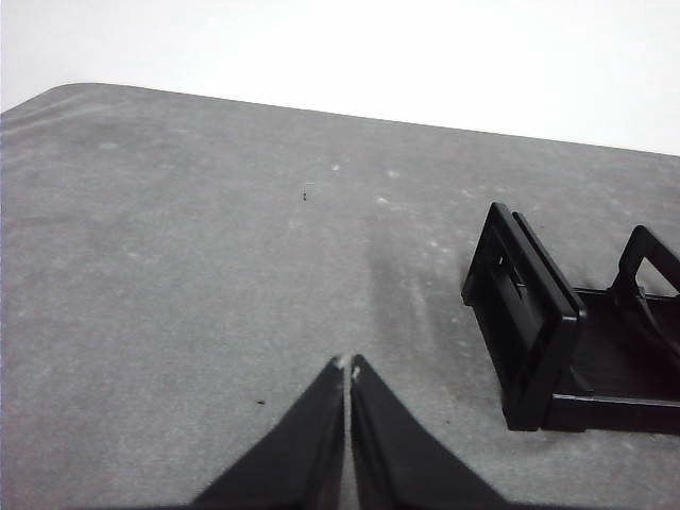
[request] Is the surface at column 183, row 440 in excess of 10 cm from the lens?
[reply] yes
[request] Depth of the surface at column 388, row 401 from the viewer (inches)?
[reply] 3.8 in
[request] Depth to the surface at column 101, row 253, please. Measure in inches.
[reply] 13.9 in
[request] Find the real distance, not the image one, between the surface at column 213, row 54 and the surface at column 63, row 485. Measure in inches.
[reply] 23.4 in
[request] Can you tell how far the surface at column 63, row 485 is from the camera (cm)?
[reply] 20.9 cm
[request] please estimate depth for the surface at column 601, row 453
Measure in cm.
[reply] 25.9 cm
